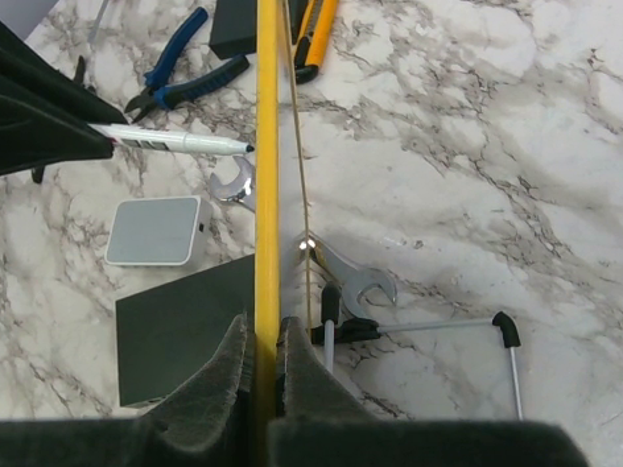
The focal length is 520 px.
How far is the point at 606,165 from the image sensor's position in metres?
0.39

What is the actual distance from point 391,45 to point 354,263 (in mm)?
214

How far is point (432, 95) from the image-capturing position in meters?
0.46

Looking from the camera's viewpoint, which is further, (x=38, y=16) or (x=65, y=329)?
(x=38, y=16)

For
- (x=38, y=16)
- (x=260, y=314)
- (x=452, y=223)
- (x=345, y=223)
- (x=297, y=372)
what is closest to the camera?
(x=297, y=372)

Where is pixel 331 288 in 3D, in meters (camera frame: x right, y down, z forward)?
(0.017, 0.045, 0.426)

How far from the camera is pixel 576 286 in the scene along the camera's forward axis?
365mm

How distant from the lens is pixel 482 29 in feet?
1.53

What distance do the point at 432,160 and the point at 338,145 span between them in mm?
88

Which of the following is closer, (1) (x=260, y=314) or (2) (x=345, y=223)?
(1) (x=260, y=314)

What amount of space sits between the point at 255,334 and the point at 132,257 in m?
0.41

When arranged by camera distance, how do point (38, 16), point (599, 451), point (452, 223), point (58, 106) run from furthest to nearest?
point (38, 16), point (452, 223), point (599, 451), point (58, 106)

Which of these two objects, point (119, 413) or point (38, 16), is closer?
point (119, 413)

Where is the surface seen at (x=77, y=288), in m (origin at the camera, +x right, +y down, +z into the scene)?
(-0.249, 0.058, 0.537)

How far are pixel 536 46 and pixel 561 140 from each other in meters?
0.09

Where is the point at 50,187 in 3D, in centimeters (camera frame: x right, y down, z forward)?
(-31.0, -5.4, 60.7)

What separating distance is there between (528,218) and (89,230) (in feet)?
1.44

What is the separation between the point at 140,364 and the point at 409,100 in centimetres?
33.3

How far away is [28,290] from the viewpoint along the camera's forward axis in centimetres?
56.3

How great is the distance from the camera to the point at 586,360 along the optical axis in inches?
13.61

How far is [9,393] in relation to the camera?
523 mm

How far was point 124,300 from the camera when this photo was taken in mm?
477

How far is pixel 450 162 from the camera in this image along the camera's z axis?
431 millimetres
